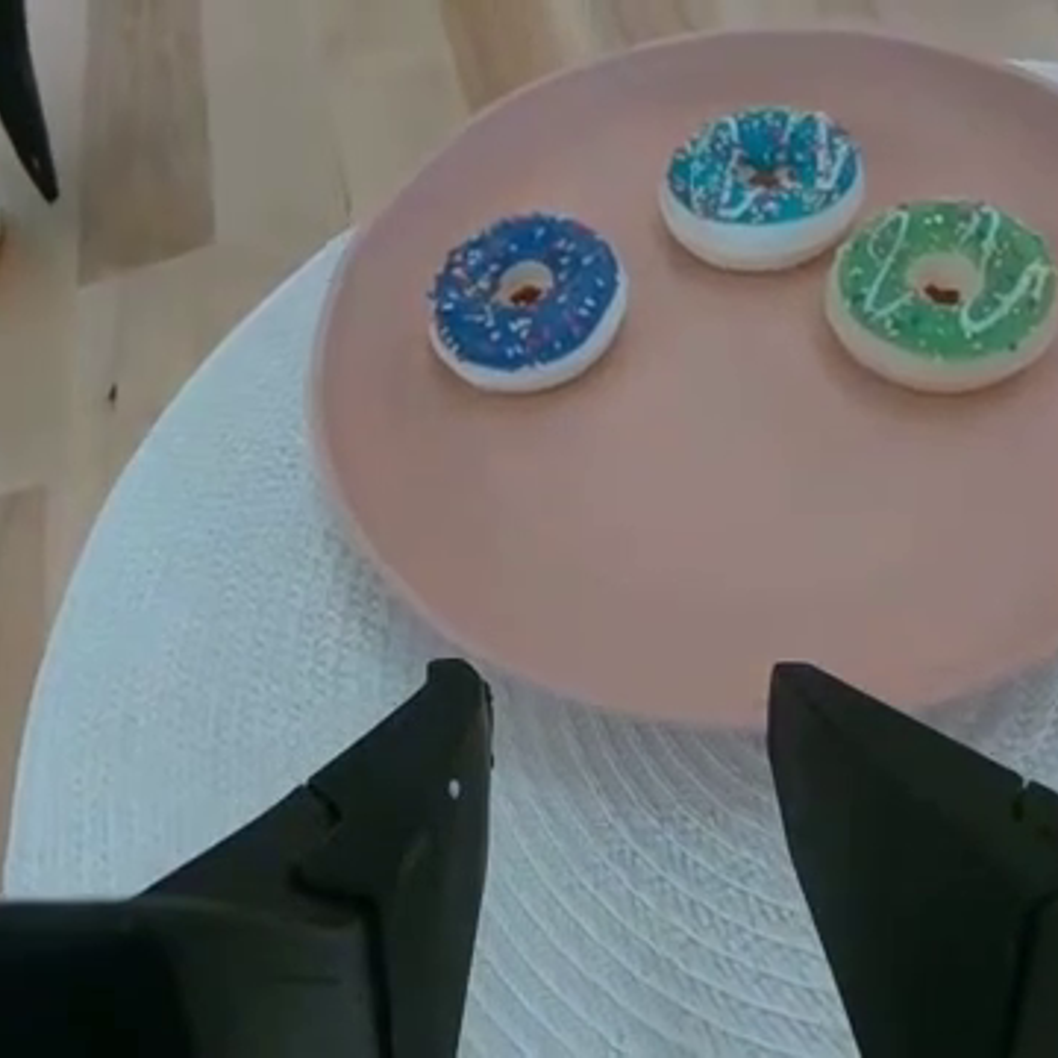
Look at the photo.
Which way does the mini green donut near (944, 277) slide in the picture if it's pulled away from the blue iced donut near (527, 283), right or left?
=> right
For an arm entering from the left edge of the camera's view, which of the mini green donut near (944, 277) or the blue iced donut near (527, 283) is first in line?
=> the blue iced donut
